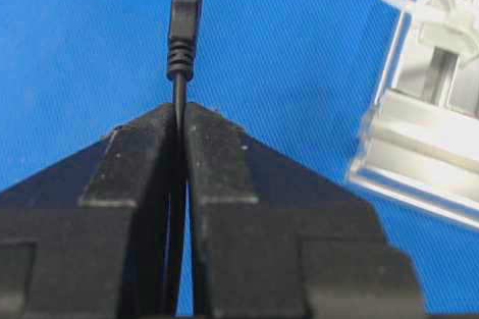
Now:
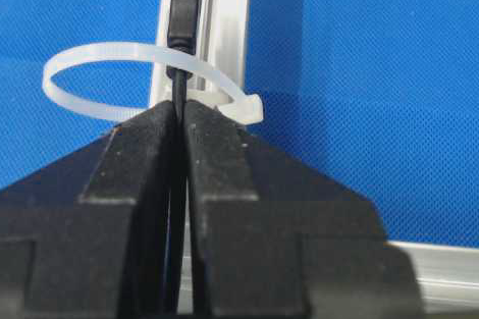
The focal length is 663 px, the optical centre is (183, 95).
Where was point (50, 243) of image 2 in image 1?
on the gripper
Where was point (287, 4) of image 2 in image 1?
out of view
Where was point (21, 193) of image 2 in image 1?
on the gripper
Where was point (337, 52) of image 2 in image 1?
out of view
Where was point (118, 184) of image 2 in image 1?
on the gripper
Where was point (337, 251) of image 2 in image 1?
on the gripper
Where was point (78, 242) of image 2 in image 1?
on the gripper
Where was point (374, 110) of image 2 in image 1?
out of view
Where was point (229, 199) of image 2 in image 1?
on the gripper
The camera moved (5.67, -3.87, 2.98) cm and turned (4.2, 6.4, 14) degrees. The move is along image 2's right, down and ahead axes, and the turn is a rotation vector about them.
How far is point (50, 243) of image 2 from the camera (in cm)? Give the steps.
Same point in image 1: it moves with the camera, so can't triangulate
Depth by eye ≈ 7.4 cm
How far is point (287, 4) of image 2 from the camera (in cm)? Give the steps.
Same point in image 1: out of view, so can't triangulate
Depth by eye ≈ 25.6 cm
